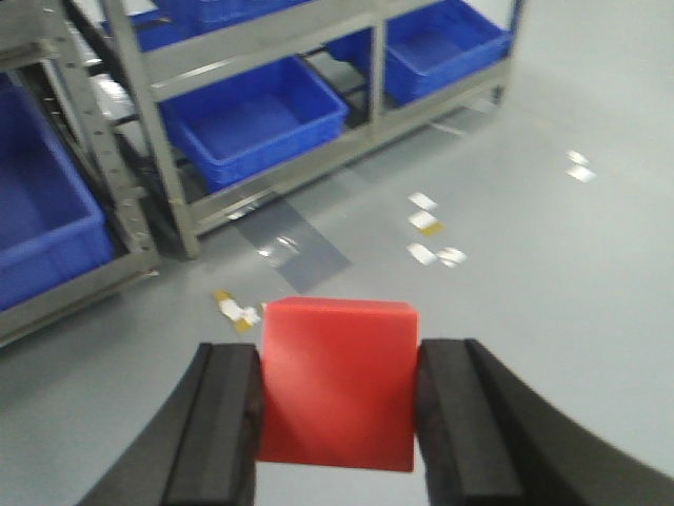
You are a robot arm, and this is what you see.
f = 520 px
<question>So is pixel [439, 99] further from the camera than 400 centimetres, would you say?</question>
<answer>Nope.</answer>
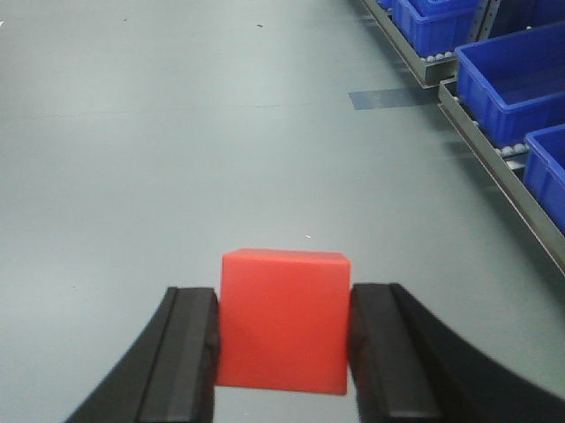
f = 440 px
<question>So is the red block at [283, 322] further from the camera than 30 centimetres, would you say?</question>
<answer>Nope.</answer>
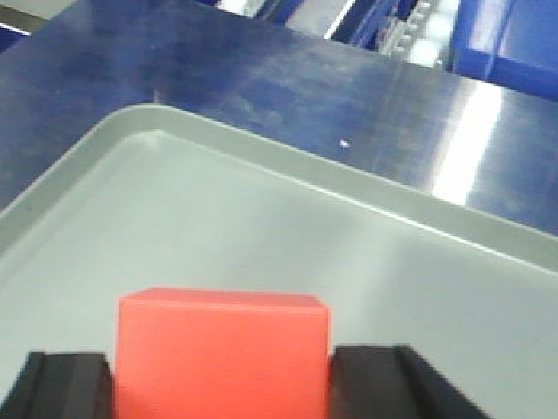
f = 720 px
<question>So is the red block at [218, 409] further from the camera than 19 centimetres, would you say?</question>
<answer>Nope.</answer>
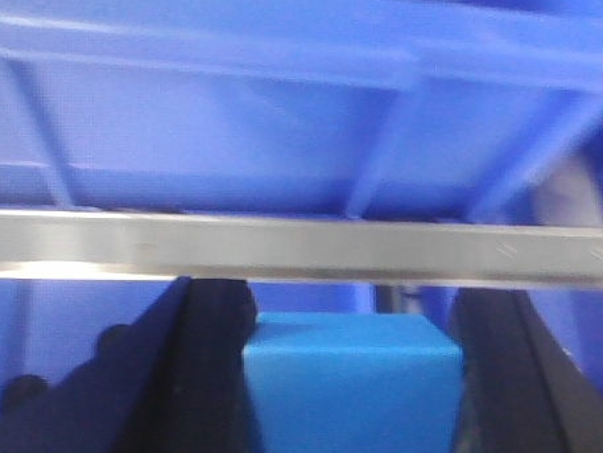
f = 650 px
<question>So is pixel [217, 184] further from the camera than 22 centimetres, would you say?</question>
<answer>Yep.</answer>
